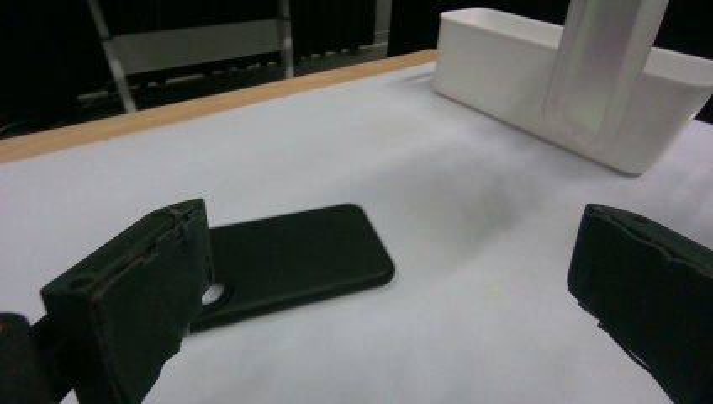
A straight line from point column 133, row 127 to the black phone case seen at column 293, row 261 would be 30.6 centimeters long.
From the lens, the black phone case seen at column 293, row 261 is about 23.3 centimeters away.
In the comparison between point column 133, row 127 and point column 283, row 229, the closer to the camera is point column 283, row 229.
